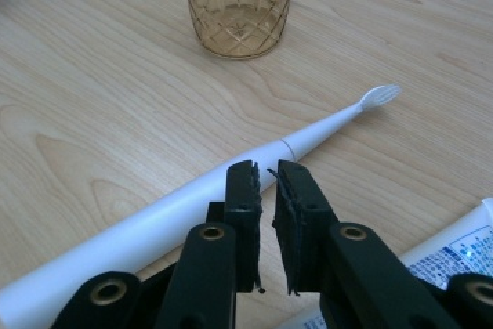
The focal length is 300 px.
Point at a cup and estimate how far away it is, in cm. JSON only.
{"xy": [238, 24], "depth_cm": 19.9}
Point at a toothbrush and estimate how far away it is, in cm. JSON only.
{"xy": [155, 221], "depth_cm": 14.4}
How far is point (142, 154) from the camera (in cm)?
18.4
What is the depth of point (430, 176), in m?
0.171
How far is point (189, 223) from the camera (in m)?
0.147
